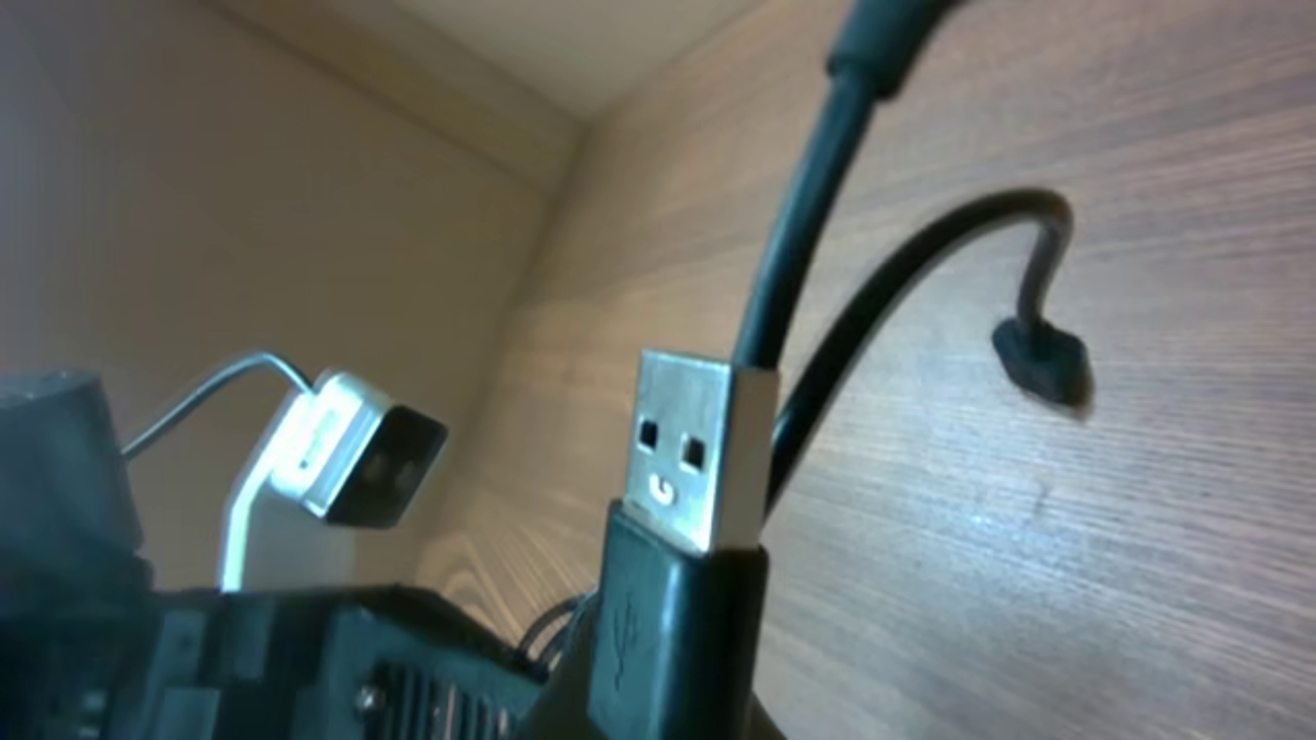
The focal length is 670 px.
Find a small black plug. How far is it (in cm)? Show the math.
Position in the image: (1043, 356)
Opposite edges: (994, 341), (1091, 381)
Apparent size = √((1091 − 994)² + (381 − 341)²) = 105 px
Physical size ≈ 4.0 cm
Depth = focal length × physical size ÷ apparent size = 670 × 4.0 ÷ 105 = 25.5 cm
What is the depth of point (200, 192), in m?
0.710
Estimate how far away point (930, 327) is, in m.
0.309
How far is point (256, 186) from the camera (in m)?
0.733
